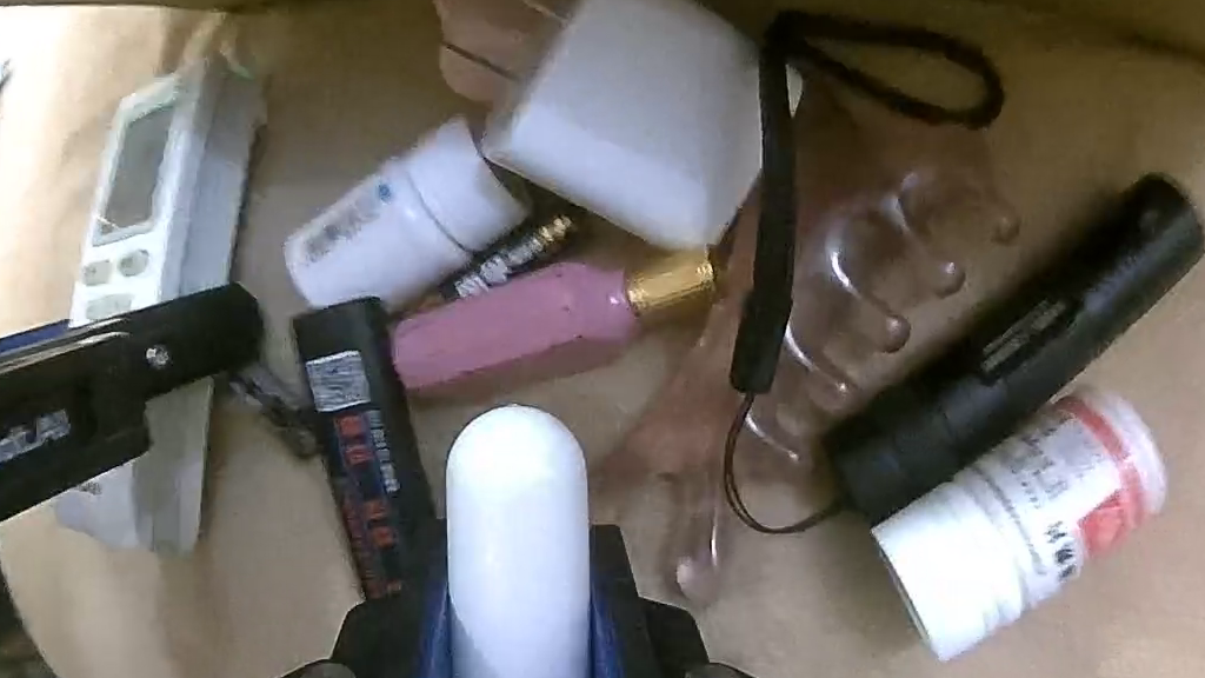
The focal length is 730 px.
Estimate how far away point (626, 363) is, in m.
0.138
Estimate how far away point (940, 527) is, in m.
0.097
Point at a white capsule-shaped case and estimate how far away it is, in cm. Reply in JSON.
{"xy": [518, 584], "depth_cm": 9.6}
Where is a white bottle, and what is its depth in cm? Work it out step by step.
Position in the image: (403, 218)
Endpoints: (362, 181), (439, 284)
Apparent size = sqrt((439 - 362)^2 + (284 - 181)^2) = 129 px
Real size: about 2.6 cm
Depth = focal length * real size / apparent size = 730 * 2.6 / 129 = 14.7 cm
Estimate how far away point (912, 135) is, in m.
0.117
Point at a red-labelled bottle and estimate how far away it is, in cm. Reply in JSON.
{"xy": [1018, 530], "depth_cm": 9.0}
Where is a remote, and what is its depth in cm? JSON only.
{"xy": [154, 218], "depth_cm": 15.8}
